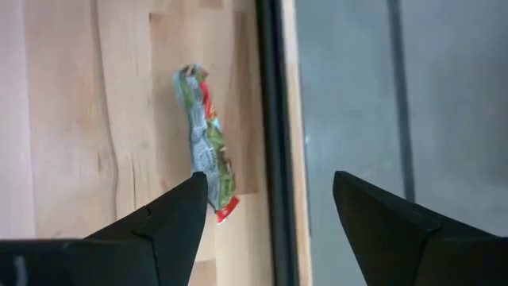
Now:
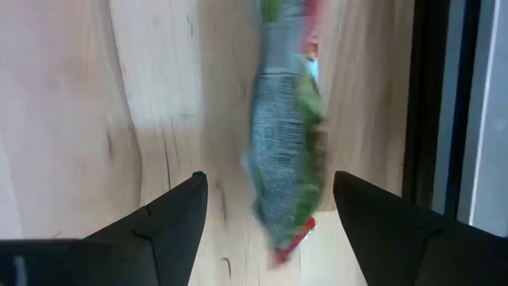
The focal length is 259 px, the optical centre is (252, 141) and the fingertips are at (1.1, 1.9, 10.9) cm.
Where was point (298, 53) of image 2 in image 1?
[206, 119]
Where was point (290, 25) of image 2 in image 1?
[200, 108]
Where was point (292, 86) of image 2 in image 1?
[206, 134]
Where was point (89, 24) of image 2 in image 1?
[93, 100]
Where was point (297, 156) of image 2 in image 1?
[217, 165]
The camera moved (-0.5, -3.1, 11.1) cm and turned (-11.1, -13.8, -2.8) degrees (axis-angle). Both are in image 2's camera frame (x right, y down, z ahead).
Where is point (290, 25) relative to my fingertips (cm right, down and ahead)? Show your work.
Match in image 1: (200, 108)
Lens distortion: small, but the point shifts too little to triangulate reliably
Estimated depth: about 9.5 cm
Right of the camera = (x - centre x) * depth / focal length = (290 - 252) * 9.5 / 259 = 1.4 cm
Down from the camera = (y - centre y) * depth / focal length = (25 - 141) * 9.5 / 259 = -4.3 cm
Offset = (right, down, depth) - fingertips = (1.4, -4.3, 9.5) - (1.1, 1.9, 10.9) = (0.3, -6.2, -1.4) cm
Between the fingers? no
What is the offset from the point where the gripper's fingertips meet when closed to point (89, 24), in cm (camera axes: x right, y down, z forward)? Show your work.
Match in image 1: (93, 100)
Lens distortion: small
Corrected for the turn = (93, 100) rotated by (11.1, 13.8, 2.8) degrees = (167, 48)
Shift in x = 167 - 89 = 78 px
Pixels from centre = 167 - 252 = -85 px
Depth = (focal length * move right - pixels from centre * move ahead) / shift = (259 * (-0.5) - (-85) * 11.1) / 78 = (-129.5 - (-943.5)) / 78 = 814 / 78 = 10.4 cm
Right of the camera: about -6.7 cm
Down from the camera: about -4.8 cm
Offset = (right, down, depth) - fingertips = (-6.7, -4.8, 10.4) - (1.1, 1.9, 10.9) = (-7.8, -6.7, -0.5) cm
Between the fingers? no
